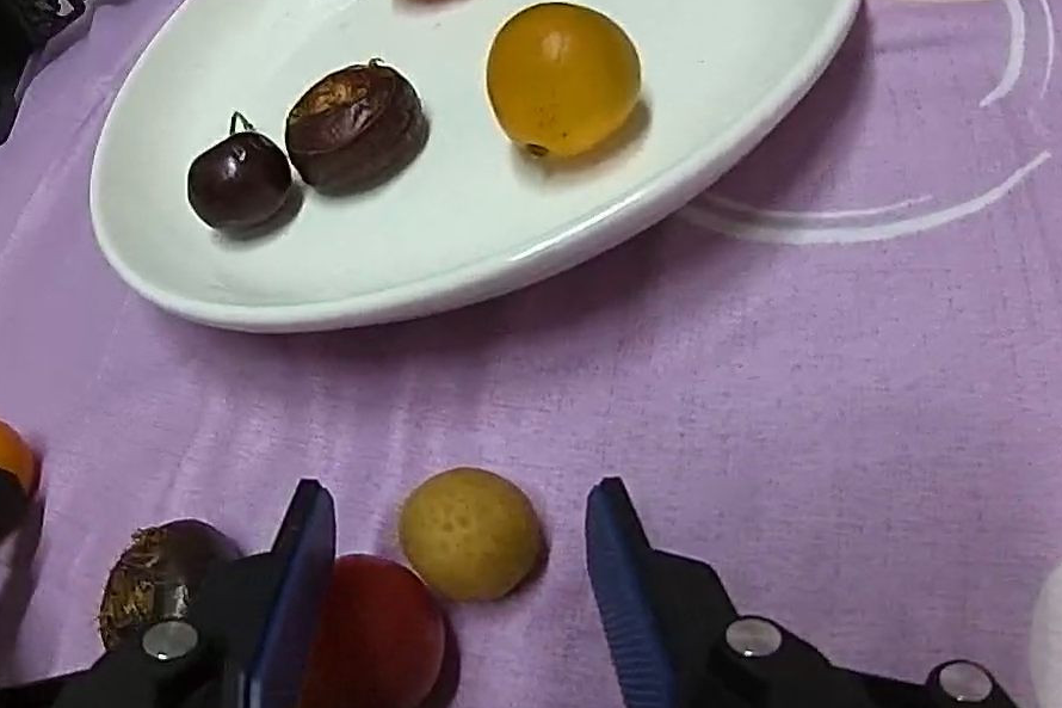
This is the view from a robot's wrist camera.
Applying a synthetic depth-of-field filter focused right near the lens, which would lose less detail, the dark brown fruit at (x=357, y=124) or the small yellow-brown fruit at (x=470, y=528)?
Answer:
the small yellow-brown fruit
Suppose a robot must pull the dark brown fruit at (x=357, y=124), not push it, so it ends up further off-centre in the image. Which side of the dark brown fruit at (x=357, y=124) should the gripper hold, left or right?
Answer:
left
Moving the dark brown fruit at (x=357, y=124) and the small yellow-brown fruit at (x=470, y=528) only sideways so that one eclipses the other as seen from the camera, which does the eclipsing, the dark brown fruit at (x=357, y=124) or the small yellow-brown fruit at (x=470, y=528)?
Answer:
the small yellow-brown fruit
